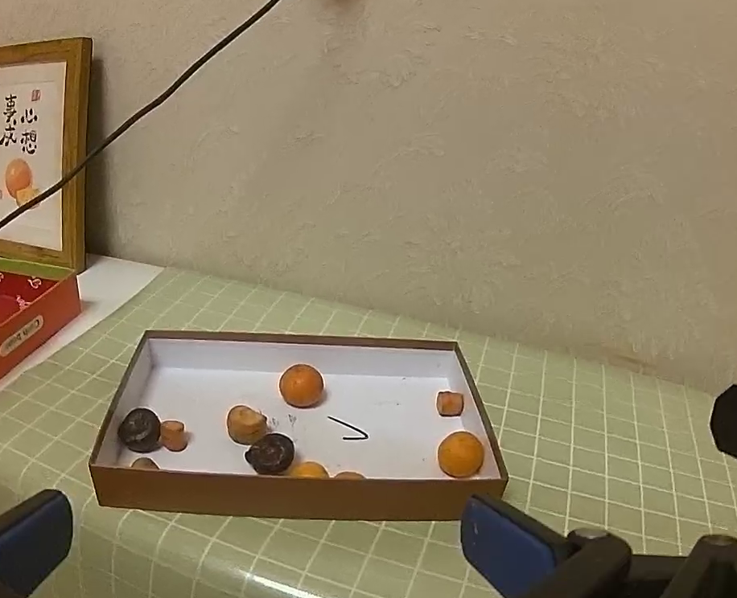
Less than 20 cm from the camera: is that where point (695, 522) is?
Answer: No
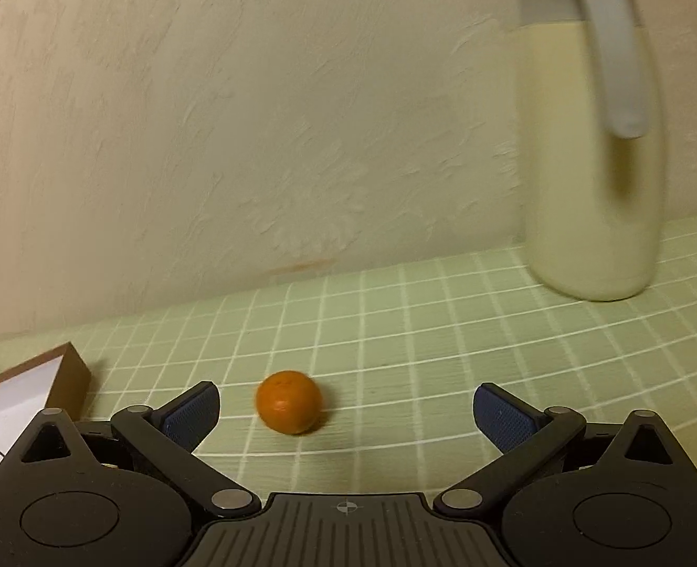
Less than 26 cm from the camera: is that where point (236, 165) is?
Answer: No
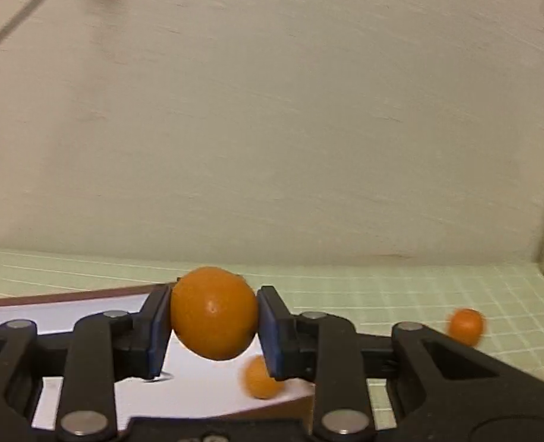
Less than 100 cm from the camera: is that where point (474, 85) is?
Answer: Yes
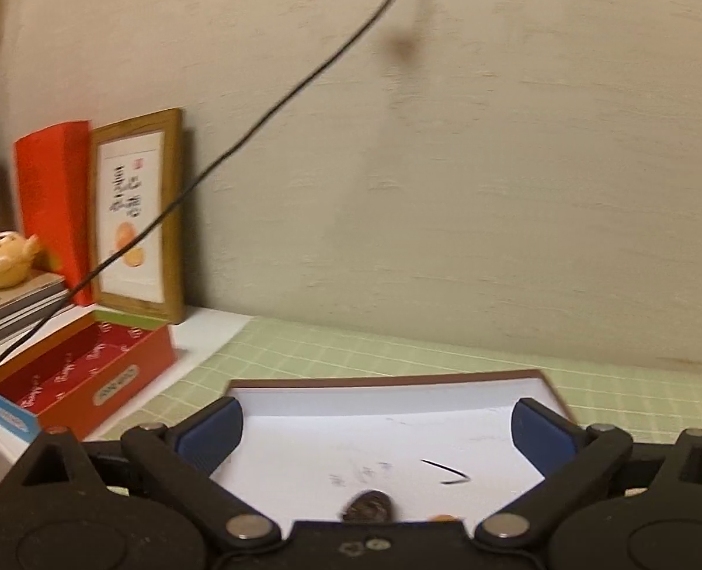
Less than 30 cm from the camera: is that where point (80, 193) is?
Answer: No
